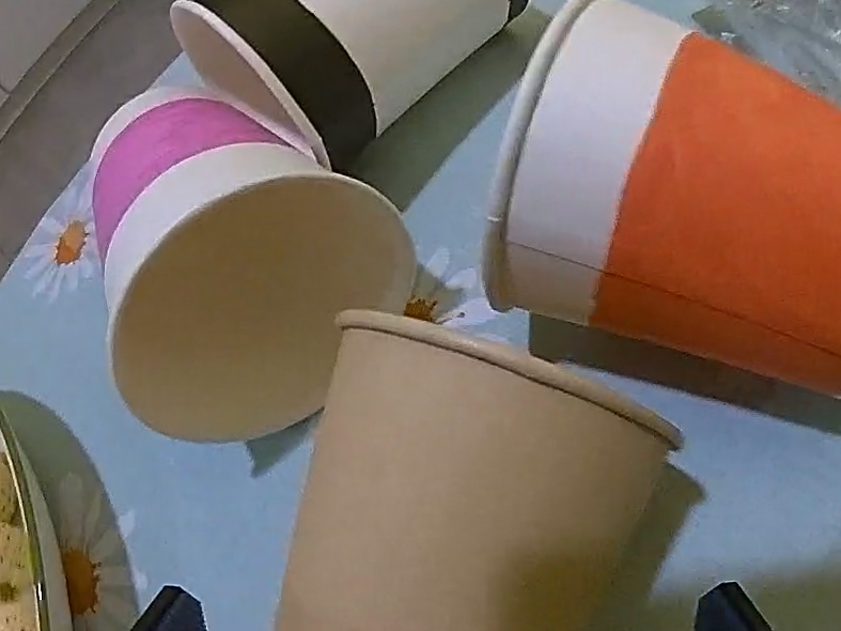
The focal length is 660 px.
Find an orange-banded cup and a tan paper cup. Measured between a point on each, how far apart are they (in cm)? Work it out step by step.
Orange-banded cup: pixel (686, 199), depth ≈ 10.5 cm
Tan paper cup: pixel (479, 489), depth ≈ 9.7 cm
Difference across the image ≈ 6.0 cm
Depth difference = 10.5 - 9.7 = 0.8 cm
Straight-line distance = √(difference across the image² + depth difference²) = √(6.0² + 0.8²) = 6.1 cm
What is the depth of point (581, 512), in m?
0.10
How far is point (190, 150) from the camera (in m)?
0.13
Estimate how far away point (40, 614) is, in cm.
14.4
